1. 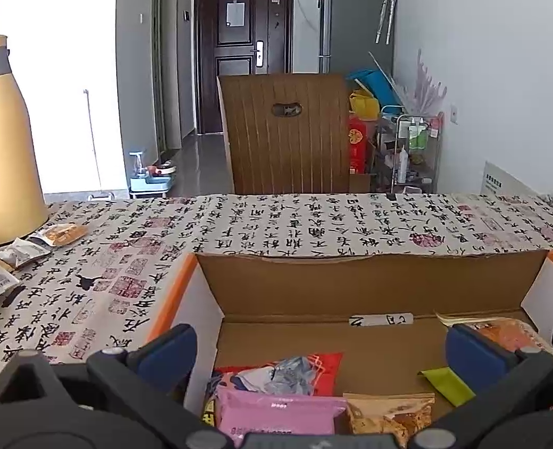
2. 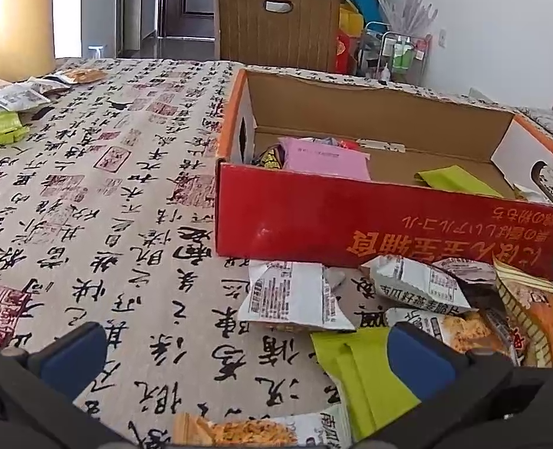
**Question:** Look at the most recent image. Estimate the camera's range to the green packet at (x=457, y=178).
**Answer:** It's 1.3 ft away.

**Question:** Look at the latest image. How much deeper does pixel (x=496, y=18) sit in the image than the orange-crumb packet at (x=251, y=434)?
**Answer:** About 3.9 ft.

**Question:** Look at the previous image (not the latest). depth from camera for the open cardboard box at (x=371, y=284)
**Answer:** Roughly 1.0 ft from the viewpoint.

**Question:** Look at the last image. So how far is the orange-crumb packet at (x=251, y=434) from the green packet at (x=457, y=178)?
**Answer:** My estimate is 1.0 ft.

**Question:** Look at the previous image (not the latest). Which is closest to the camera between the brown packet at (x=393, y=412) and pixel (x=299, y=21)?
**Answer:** That's the brown packet at (x=393, y=412).

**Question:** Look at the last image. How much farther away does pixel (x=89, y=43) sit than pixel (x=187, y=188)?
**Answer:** It's 7.3 ft farther away.

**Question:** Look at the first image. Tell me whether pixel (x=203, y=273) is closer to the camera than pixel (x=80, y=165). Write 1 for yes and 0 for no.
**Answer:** 1

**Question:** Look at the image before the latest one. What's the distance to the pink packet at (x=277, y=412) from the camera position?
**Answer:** It's 0.6 ft away.

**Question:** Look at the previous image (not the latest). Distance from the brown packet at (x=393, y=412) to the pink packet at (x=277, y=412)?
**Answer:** About 0.3 ft apart.

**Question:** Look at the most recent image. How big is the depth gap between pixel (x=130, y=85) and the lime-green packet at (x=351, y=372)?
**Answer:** Depth difference is 1.2 ft.

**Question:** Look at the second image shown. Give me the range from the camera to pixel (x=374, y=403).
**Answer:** Its depth is about 0.6 ft.

